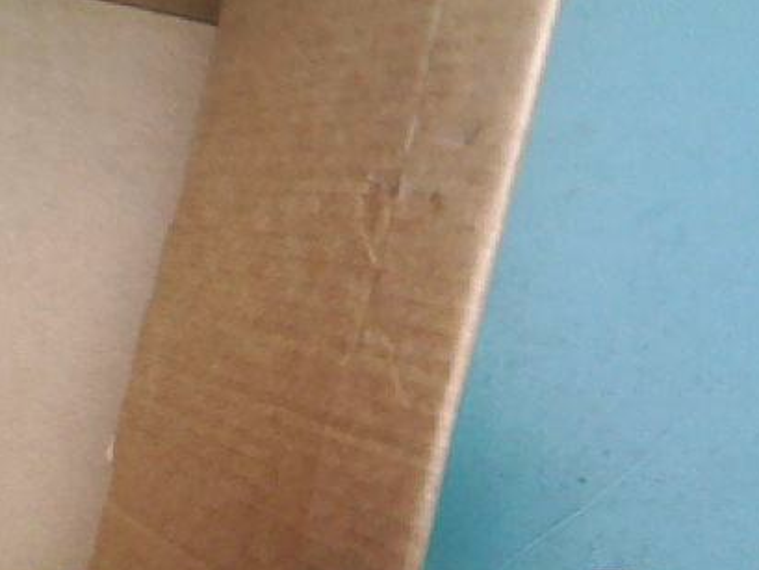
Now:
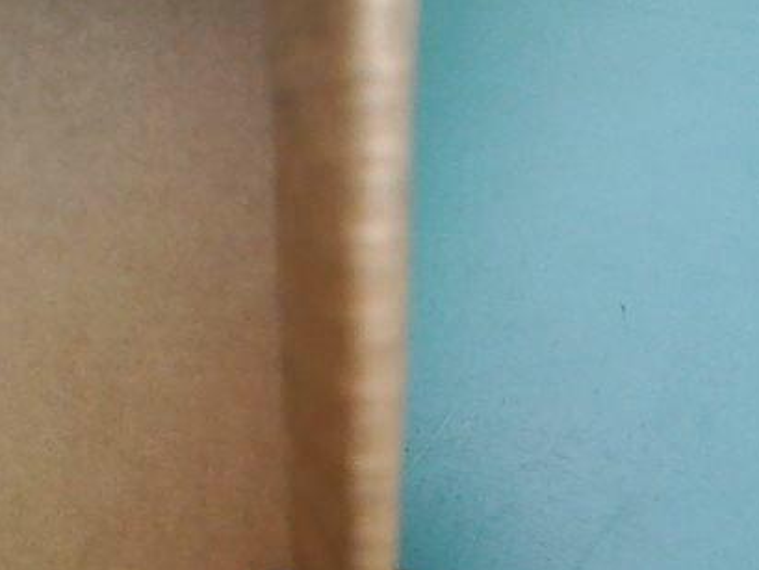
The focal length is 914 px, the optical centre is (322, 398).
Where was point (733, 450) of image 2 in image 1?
out of view
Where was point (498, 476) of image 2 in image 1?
[730, 558]
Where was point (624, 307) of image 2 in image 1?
out of view
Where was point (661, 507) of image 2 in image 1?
out of view
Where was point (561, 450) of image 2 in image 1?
out of view
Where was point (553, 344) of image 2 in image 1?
out of view
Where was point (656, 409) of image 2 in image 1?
out of view
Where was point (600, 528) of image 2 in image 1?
out of view
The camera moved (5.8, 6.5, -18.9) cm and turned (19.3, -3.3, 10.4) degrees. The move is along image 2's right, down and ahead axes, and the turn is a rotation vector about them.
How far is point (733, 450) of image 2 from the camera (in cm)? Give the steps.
In image 1: out of view, so can't triangulate
Depth ≈ 39.3 cm
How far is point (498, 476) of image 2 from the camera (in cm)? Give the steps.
In image 1: (730, 558)
Lens distortion: small
Corrected for the turn = (730, 558) rotated by (-19.3, 3.3, -10.4) degrees = (903, 820)
Parallax in x = 903 - 498 = 405 px
Pixels from centre = 903 - 322 = 581 px
Depth = (focal length × move right - pixels from centre × move ahead) / parallax = (914 × 5.8 - 581 × (-18.9)) / 405 = (5301.2 - (-10980.9)) / 405 = 16282.1 / 405 = 40.2 cm
